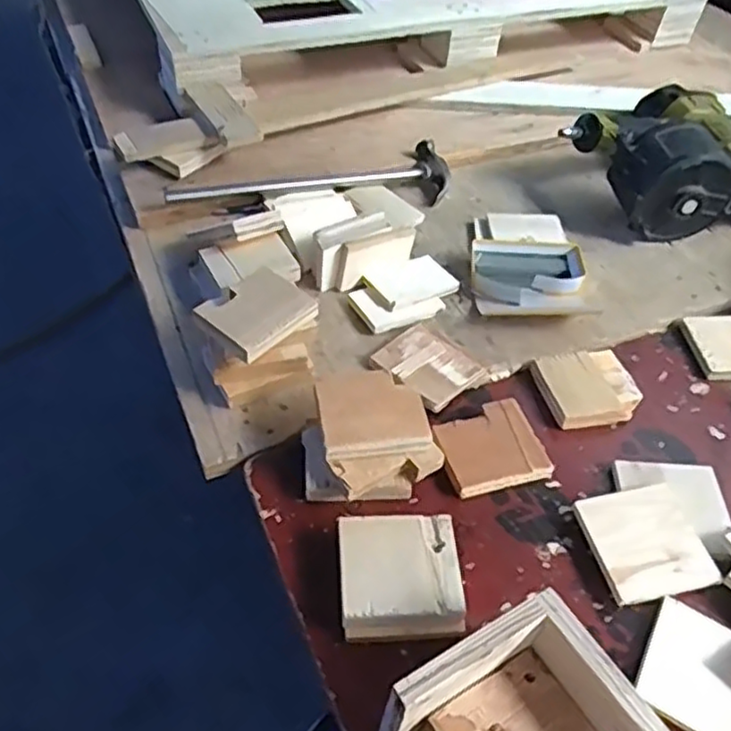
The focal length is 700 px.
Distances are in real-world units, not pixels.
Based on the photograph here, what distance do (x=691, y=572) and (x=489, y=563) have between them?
15.9cm

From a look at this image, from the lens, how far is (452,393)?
675 mm

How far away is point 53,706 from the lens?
3.482 feet

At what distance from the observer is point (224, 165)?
0.886 m

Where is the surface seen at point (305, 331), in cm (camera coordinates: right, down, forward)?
(-5.7, -3.2, 66.1)

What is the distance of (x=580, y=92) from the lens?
1058mm

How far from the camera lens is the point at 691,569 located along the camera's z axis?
0.556 m

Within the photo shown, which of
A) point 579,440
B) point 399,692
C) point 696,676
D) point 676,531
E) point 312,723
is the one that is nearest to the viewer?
point 399,692

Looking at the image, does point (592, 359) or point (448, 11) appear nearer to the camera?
point (592, 359)

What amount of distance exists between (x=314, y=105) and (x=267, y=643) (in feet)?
2.770

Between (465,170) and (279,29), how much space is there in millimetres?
334

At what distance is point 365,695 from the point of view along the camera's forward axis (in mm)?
494

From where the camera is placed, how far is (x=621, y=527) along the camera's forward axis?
0.576m

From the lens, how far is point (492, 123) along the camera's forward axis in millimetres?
986

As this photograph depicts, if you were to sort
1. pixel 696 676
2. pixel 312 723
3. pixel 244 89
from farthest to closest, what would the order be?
pixel 312 723 → pixel 244 89 → pixel 696 676

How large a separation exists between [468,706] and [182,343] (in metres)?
0.435

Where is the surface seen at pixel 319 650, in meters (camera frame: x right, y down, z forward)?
(-0.034, 0.210, 0.513)

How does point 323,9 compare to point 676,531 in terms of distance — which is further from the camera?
point 323,9

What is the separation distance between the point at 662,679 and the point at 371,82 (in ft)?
2.720

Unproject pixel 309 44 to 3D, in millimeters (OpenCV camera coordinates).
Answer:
(-79, -457, 990)

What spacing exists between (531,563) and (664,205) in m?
0.479

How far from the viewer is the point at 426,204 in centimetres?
88.7
